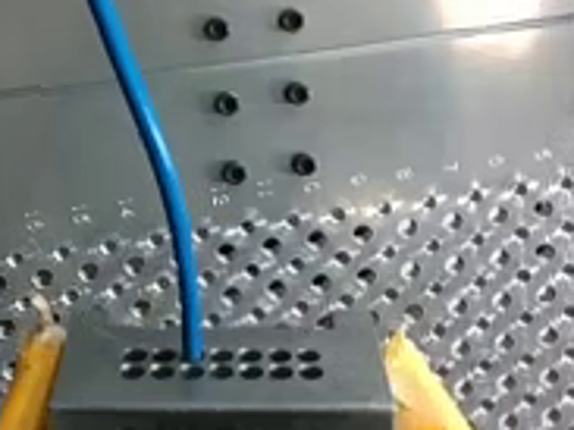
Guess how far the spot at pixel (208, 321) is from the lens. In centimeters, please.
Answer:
I'd estimate 41.8 centimeters.
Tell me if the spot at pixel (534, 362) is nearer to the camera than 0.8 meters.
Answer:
yes
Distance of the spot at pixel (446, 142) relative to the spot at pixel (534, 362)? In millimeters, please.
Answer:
112 millimeters or so.
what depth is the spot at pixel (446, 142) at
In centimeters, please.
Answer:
It's 41.1 centimeters away.
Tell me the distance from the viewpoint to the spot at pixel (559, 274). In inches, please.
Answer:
Somewhere near 17.1 inches.
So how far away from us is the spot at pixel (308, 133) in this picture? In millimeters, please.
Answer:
About 401 millimeters.
